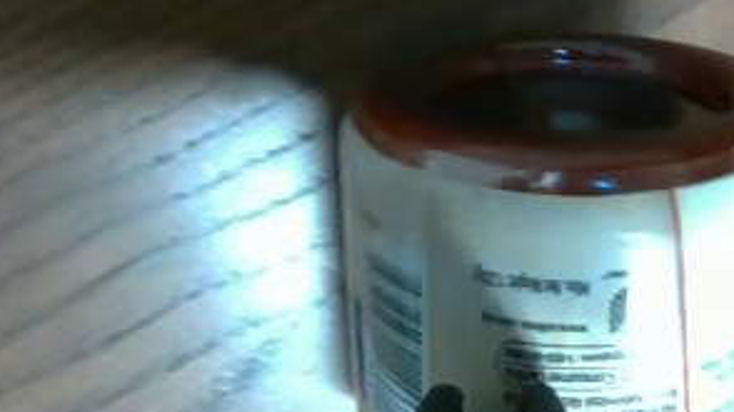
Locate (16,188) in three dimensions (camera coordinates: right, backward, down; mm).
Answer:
(-56, -142, -3)

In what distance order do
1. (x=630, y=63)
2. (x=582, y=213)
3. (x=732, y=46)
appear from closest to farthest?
(x=582, y=213)
(x=630, y=63)
(x=732, y=46)

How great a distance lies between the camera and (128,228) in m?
0.148

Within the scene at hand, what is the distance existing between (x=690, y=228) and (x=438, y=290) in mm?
31

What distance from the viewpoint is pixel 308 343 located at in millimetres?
163

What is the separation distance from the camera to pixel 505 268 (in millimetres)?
93

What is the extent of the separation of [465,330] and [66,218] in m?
0.079

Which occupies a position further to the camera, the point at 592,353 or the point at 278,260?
the point at 278,260

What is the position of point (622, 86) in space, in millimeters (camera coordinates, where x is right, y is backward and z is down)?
(40, -122, -19)

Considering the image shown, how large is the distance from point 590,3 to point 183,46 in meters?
0.071

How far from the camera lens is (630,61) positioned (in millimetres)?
127

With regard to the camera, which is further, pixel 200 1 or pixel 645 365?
pixel 200 1

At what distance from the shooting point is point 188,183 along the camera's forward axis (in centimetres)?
14.6

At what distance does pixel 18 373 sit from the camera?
0.156 meters

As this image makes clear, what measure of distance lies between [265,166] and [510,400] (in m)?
0.067

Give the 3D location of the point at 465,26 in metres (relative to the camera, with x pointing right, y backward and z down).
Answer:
(0.018, -0.141, -0.032)

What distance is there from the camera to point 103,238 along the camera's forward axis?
14.8cm

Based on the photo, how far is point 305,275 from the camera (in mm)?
157

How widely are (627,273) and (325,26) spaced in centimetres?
7.1

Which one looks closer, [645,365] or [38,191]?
[645,365]

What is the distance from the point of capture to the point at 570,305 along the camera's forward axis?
0.301 ft

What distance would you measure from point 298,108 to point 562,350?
69 millimetres

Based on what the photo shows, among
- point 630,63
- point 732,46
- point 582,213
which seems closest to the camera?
point 582,213
